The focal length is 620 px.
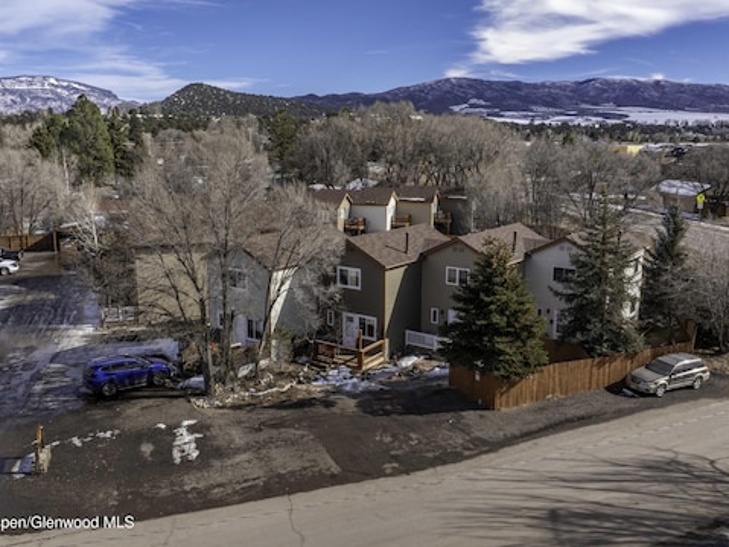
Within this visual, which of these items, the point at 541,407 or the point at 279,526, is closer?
the point at 279,526

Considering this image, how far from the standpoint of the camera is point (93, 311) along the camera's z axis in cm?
3545

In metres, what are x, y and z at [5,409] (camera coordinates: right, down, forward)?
(-12.77, 4.82, 21.59)

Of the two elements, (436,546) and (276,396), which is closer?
(436,546)

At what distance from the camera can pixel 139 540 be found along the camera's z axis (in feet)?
44.6

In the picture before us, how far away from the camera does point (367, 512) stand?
48.5 feet

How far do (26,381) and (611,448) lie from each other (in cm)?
2172

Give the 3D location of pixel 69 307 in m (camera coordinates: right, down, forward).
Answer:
(-17.58, 1.99, 36.31)

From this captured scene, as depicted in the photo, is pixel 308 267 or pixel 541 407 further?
pixel 308 267

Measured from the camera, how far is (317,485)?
16.1 meters

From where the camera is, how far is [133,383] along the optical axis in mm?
23702

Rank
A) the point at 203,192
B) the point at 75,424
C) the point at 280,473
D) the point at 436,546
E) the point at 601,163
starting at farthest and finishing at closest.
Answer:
1. the point at 601,163
2. the point at 203,192
3. the point at 75,424
4. the point at 280,473
5. the point at 436,546

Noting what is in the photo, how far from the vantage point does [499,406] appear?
21.3 m

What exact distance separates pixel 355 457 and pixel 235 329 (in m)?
15.0

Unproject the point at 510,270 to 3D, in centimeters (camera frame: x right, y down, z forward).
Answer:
(502, -10, 2163)

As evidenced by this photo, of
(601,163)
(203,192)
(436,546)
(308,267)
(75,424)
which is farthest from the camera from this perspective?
(601,163)

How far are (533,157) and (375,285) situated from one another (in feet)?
145

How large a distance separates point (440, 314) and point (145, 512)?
18312mm

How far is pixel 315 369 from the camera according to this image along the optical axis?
1064 inches

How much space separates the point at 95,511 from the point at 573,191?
58524 mm

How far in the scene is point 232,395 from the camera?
2324 centimetres

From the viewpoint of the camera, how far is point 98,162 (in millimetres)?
76271

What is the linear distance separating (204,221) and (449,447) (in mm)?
11542
